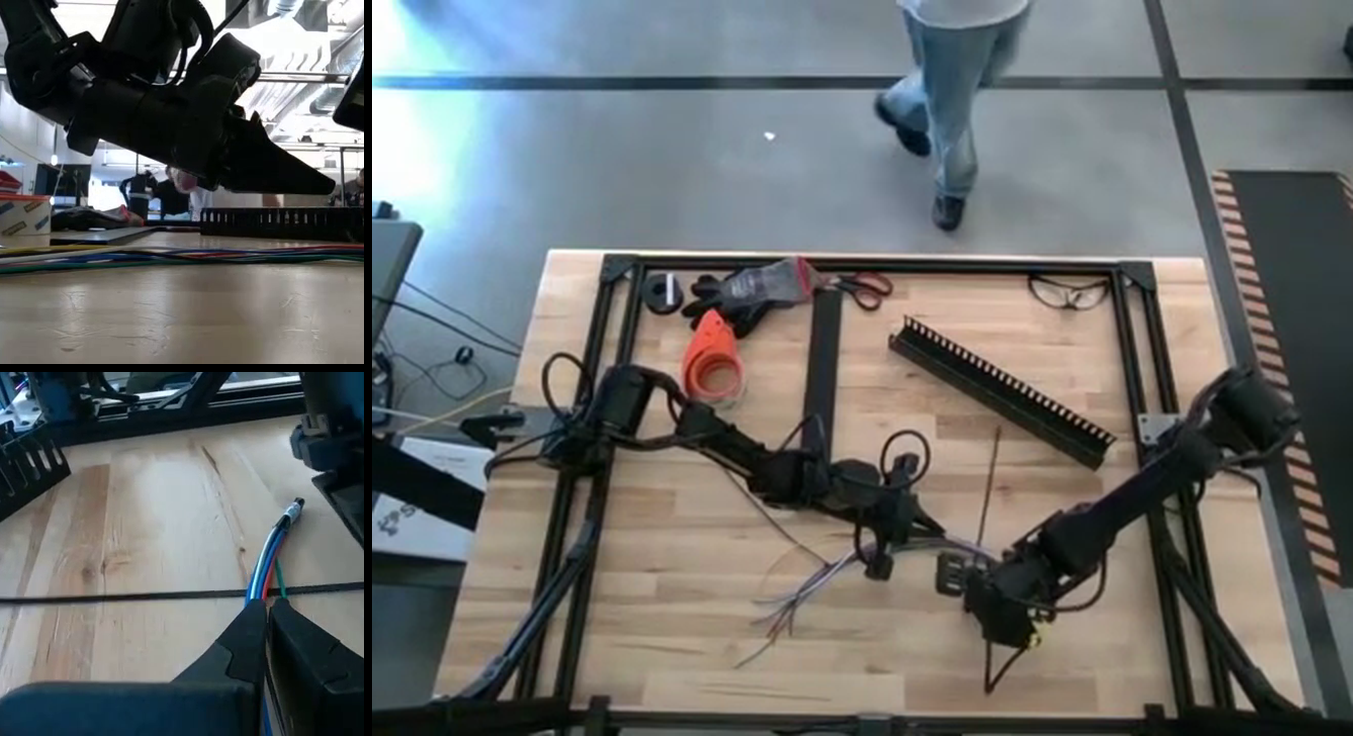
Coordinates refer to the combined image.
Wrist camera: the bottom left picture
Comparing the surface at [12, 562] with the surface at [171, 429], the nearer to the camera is the surface at [12, 562].
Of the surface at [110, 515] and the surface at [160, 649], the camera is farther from the surface at [110, 515].
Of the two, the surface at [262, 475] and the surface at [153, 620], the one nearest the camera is the surface at [153, 620].
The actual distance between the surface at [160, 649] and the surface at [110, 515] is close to 13.3 centimeters.
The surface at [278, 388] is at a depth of 40.5 centimeters.
